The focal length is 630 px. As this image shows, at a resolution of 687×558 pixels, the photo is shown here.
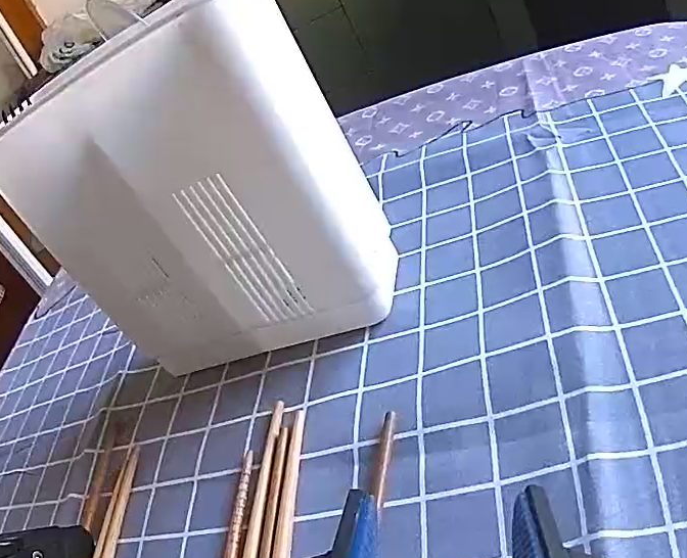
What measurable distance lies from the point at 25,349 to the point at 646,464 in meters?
0.468

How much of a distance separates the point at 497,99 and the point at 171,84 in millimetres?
251

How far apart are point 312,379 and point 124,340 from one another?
17.0 centimetres

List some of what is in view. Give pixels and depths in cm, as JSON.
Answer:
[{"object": "dark chopstick", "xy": [381, 463], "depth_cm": 21.4}, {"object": "holder", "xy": [195, 187], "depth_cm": 23.6}]

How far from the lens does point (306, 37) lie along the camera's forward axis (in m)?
1.705

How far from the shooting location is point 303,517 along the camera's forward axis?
21.8cm

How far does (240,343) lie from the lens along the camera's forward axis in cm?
29.7

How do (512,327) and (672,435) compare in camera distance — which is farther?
(512,327)

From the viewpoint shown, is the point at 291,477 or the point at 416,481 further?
the point at 291,477

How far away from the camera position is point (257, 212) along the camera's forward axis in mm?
241

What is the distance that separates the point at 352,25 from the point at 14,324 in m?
1.190

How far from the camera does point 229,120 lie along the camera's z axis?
0.214 meters

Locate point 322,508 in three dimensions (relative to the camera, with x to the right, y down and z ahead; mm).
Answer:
(-9, 82, 217)

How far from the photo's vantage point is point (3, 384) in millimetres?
448

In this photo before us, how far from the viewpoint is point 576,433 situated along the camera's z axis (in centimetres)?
18.8

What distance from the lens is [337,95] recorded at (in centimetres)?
182.2

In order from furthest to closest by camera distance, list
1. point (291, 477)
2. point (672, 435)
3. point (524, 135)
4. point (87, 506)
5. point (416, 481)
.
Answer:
1. point (524, 135)
2. point (87, 506)
3. point (291, 477)
4. point (416, 481)
5. point (672, 435)

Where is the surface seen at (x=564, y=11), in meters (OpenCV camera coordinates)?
(0.487, -0.637, 1.310)
